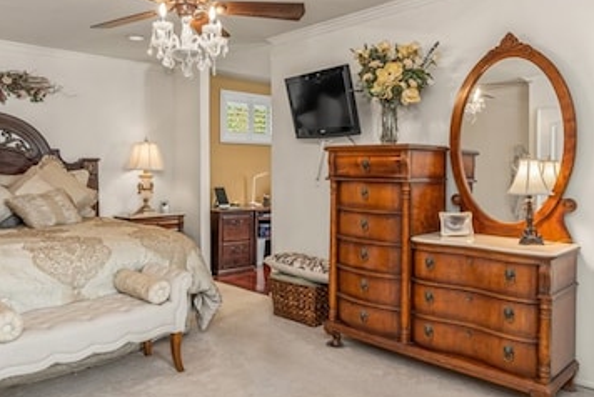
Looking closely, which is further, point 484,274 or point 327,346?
point 327,346

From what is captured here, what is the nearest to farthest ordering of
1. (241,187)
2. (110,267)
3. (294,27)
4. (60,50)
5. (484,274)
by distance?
(484,274)
(110,267)
(294,27)
(60,50)
(241,187)

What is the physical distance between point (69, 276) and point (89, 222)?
1.34m

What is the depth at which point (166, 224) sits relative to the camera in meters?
5.53

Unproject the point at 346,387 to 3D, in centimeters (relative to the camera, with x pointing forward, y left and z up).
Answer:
(303, -28, -108)

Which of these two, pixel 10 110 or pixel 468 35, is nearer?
pixel 468 35

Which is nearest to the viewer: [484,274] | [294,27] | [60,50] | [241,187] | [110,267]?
[484,274]

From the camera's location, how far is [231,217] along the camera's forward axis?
6014 millimetres

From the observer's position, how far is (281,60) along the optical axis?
478 centimetres

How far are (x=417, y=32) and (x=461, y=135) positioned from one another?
0.85 m

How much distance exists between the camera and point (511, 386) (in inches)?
109

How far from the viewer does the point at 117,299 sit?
3.24m

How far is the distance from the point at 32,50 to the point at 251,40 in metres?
2.21

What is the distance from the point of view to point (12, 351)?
2530 millimetres

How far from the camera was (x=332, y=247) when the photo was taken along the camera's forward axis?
3.71 meters

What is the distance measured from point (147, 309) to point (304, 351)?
1.14 m

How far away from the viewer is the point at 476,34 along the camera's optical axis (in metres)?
3.41

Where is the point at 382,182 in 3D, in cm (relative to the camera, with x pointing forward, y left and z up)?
(337, -55, 11)

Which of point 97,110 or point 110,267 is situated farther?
point 97,110

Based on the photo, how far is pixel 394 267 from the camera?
333 centimetres

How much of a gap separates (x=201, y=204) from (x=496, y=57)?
3.54 meters

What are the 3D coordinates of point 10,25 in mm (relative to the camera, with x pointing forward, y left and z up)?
(4367, 2454, 1483)

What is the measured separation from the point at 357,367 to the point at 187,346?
4.00 feet
